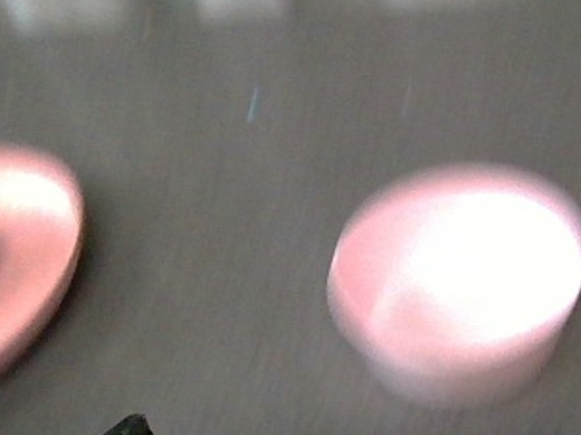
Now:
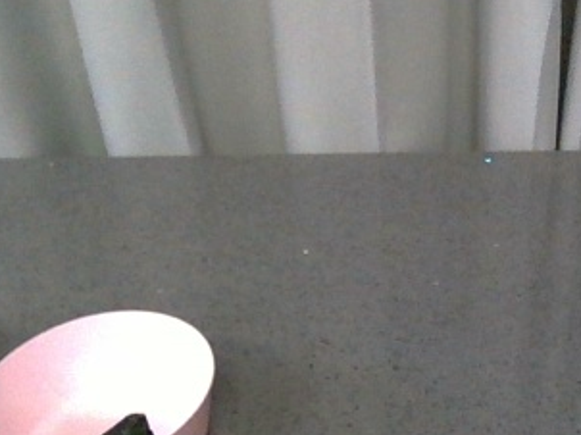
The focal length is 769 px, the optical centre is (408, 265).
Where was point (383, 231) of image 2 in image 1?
[485, 85]
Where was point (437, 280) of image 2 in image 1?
[543, 134]
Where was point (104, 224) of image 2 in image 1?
[204, 84]
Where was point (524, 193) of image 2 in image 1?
out of view
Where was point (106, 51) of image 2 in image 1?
out of view
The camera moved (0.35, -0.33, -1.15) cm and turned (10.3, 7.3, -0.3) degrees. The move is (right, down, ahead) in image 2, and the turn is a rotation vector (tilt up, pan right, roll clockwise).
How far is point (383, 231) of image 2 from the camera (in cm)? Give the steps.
In image 1: (485, 85)
Lens distortion: small
Without the rotation = (485, 85) rotated by (-10.3, -7.3, 0.3) degrees = (386, 227)
Shift in y = 227 - 231 = -4 px, too small to triangulate
Depth ≈ 61.3 cm
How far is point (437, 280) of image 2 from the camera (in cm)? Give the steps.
In image 1: (543, 134)
Lens distortion: small
Without the rotation = (543, 134) rotated by (-10.3, -7.3, 0.3) degrees = (443, 275)
Shift in x = 443 - 437 = 6 px, too small to triangulate
Depth ≈ 55.1 cm
